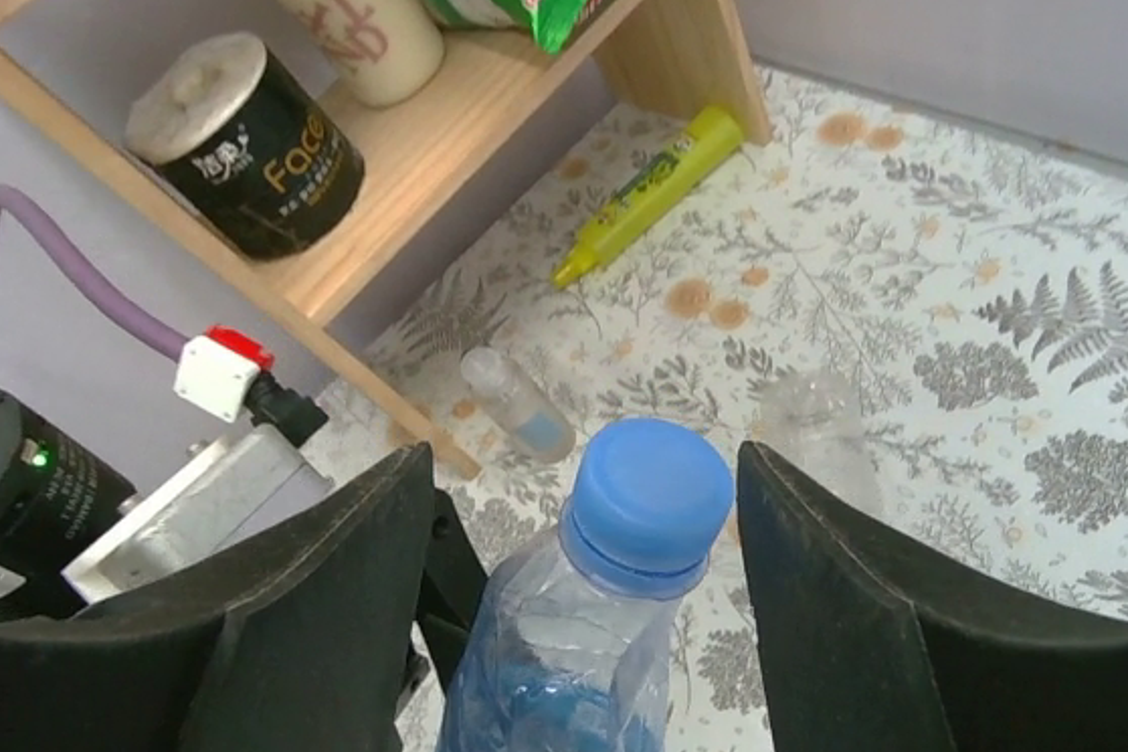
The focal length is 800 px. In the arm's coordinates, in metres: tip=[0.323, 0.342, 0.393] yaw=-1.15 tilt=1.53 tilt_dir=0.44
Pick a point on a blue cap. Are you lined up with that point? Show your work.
Blue cap: at (651, 500)
Going straight down, the gripper lands at: (599, 479)
Gap right in the image ≈ 0.009 m
Gap up in the image ≈ -0.004 m
Image right, in the arm's axes = (cos(yaw), sin(yaw)) = (cos(-1.15), sin(-1.15)) = (0.408, -0.913)
Image up, in the arm's axes = (-sin(yaw), cos(yaw)) = (0.913, 0.408)
Move = gap right · image right + gap up · image up = 0.009 · (0.408, -0.913) + (-0.004) · (0.913, 0.408) = (0.000, -0.010) m
Goal = tip + move = (0.323, 0.342) + (0.000, -0.010) = (0.323, 0.332) m
Length of the move = √(0.000² + (-0.010)²) = 0.010 m
Lined up (within 0.02 m)? 0.010 < 0.02, so yes
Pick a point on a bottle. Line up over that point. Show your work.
Bottle: at (556, 698)
Going straight down, the gripper lands at: (599, 479)
Gap right in the image ≈ -0.028 m
Gap up in the image ≈ -0.028 m
Image right, in the arm's axes = (cos(yaw), sin(yaw)) = (cos(-1.15), sin(-1.15)) = (0.408, -0.913)
Image up, in the arm's axes = (-sin(yaw), cos(yaw)) = (0.913, 0.408)
Move = gap right · image right + gap up · image up = -0.028 · (0.408, -0.913) + (-0.028) · (0.913, 0.408) = (-0.037, 0.014) m
Goal = tip + move = (0.323, 0.342) + (-0.037, 0.014) = (0.286, 0.356) m
Length of the move = √((-0.037)² + 0.014²) = 0.040 m
Already lined up (within 0.02 m)? 0.040 ≥ 0.02, so no
